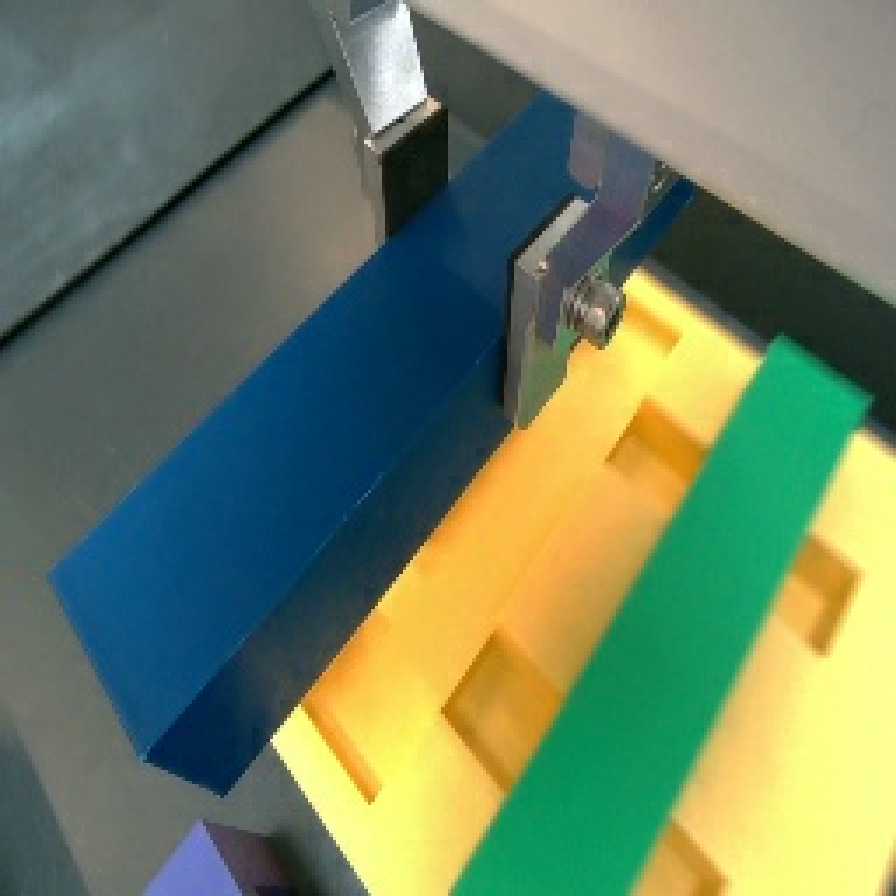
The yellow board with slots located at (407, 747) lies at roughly 19.8 cm from the camera.
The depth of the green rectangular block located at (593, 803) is 15.7 cm.
